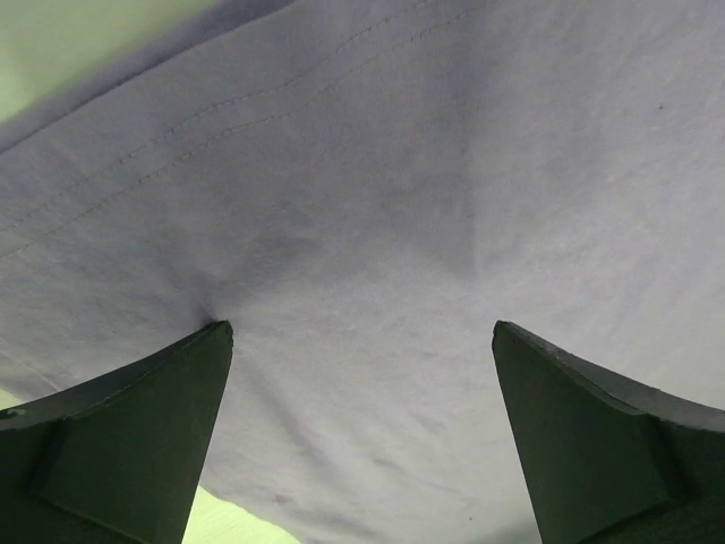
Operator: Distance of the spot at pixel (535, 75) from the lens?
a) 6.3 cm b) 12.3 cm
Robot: b
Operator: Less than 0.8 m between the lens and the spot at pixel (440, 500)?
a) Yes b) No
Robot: a
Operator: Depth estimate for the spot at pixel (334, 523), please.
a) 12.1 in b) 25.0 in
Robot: a
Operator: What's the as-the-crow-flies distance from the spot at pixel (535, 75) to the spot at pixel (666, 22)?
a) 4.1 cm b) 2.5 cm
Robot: a
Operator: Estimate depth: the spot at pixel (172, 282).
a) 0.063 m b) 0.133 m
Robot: b
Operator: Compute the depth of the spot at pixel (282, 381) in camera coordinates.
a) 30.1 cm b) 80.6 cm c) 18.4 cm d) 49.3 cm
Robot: c
